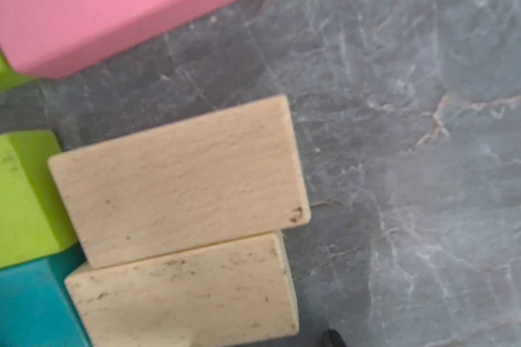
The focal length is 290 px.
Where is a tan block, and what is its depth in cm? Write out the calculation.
Location: (211, 296)
Opposite edges: (81, 318), (291, 281)
Span in the image = sqrt((291 - 81)^2 + (318 - 281)^2) = 213 px
Real span: about 6.1 cm
Depth = focal length * real span / span in the image = 290 * 6.1 / 213 = 8.3 cm
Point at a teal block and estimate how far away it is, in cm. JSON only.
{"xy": [0, 320], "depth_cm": 8.4}
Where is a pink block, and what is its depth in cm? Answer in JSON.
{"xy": [72, 0], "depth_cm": 6.2}
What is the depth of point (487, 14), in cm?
7.0
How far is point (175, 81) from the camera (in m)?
0.078
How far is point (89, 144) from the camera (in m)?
0.084
